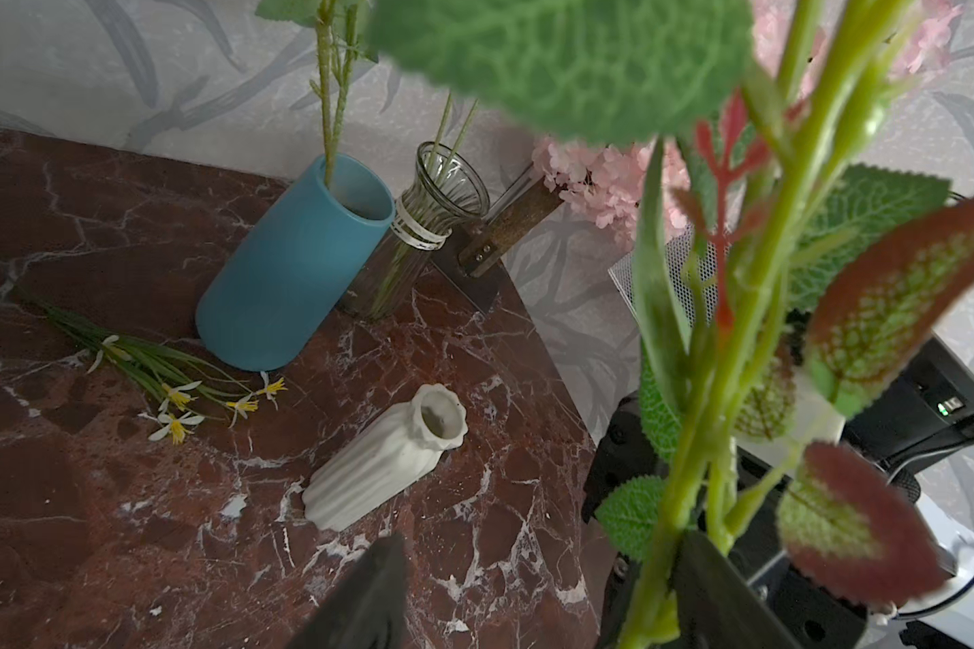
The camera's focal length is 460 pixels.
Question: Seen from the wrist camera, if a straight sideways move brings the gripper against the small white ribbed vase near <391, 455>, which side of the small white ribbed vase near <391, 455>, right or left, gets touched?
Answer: right

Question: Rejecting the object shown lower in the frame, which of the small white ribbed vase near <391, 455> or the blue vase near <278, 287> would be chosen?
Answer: the blue vase

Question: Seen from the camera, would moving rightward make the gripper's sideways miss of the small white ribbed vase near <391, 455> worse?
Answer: yes

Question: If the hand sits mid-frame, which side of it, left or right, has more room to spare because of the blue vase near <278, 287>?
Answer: right

